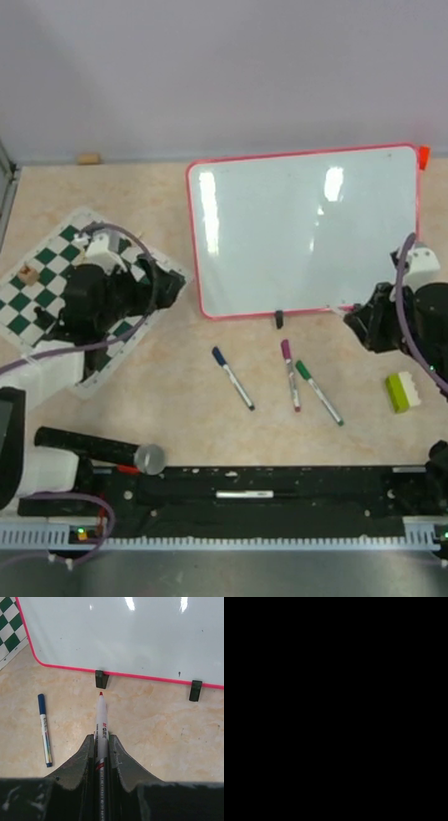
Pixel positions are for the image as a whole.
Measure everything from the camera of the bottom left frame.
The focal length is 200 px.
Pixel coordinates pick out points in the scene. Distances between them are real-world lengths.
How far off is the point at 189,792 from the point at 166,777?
0.960ft

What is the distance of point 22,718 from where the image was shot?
0.41 metres

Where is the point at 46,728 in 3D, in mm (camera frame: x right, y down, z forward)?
(-124, 37, 380)

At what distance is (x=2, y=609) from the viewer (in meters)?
0.49

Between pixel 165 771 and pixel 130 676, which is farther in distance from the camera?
pixel 130 676

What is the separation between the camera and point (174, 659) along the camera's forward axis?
0.28 meters

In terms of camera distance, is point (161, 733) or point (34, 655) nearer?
point (161, 733)

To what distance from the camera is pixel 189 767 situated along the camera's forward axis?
0.29m

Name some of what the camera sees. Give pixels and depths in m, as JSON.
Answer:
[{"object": "red-tipped white marker pen", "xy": [101, 714], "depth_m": 0.162}]

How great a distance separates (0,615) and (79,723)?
35.9 cm

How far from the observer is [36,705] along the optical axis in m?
0.41

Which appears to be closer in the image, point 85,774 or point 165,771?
point 85,774

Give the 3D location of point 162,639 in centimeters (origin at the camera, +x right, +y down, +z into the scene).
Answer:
(7.0, -9.6, 27.9)

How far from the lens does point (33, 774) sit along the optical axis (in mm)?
376

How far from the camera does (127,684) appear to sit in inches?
13.79

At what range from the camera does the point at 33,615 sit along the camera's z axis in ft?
1.11

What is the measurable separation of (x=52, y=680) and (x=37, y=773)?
7.10 inches

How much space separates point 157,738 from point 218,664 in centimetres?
13.5
